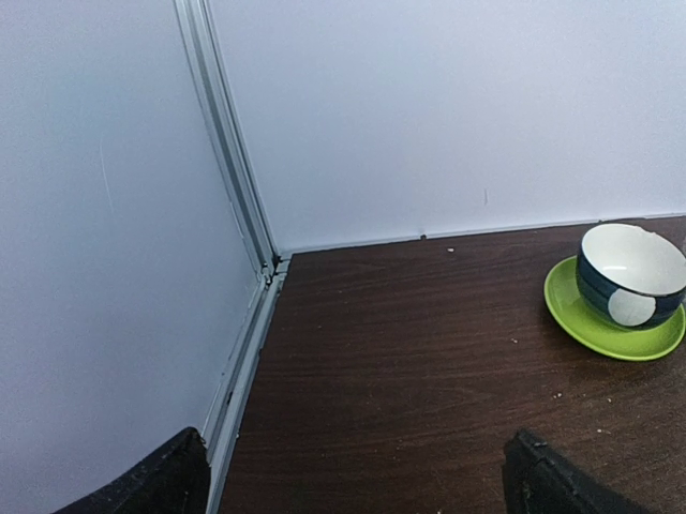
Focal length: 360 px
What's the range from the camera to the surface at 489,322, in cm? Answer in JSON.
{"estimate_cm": 31.7}
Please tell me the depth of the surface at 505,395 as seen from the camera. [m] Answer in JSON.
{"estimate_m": 0.249}
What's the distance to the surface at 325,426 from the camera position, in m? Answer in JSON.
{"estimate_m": 0.257}
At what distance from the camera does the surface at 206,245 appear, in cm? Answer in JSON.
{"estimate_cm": 35.8}
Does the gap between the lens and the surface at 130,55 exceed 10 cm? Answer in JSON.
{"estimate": true}
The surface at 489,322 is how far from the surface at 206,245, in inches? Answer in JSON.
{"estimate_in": 11.6}
